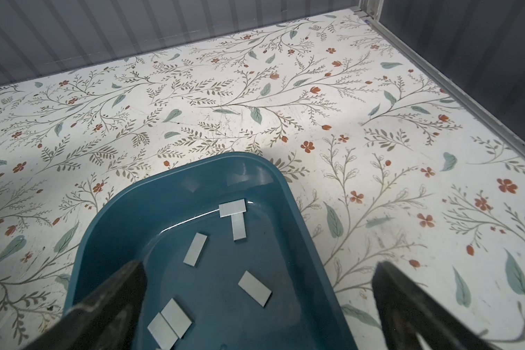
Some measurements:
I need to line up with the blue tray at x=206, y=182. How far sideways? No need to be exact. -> left 5 centimetres
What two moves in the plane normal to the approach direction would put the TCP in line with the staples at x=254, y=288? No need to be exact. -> left 0 centimetres and down 10 centimetres
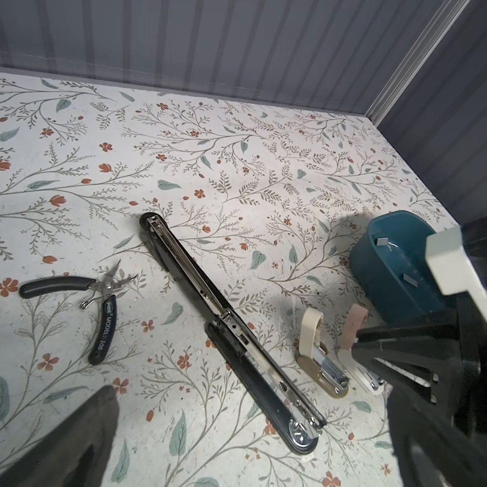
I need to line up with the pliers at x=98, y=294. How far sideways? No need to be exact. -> left 15 centimetres
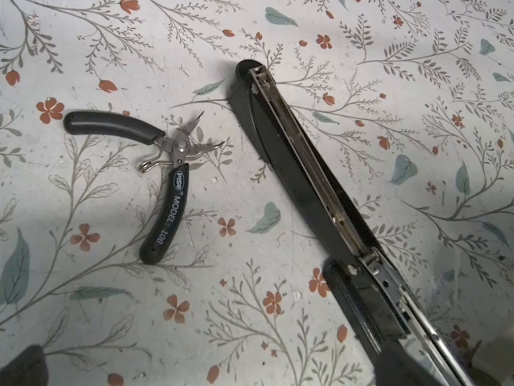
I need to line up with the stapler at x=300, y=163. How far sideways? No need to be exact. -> right 6 centimetres
